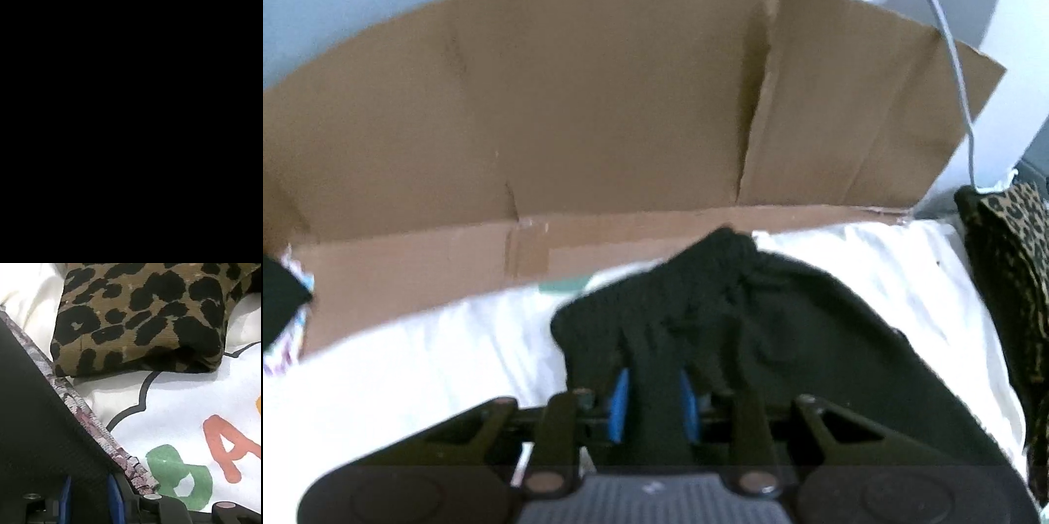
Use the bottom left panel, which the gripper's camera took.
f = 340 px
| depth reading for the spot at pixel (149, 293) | 7in |
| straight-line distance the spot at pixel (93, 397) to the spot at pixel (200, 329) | 3in |
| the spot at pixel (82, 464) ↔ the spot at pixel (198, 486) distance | 2in |
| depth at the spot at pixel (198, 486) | 6in |
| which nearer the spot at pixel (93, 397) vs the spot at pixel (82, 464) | The spot at pixel (82, 464) |
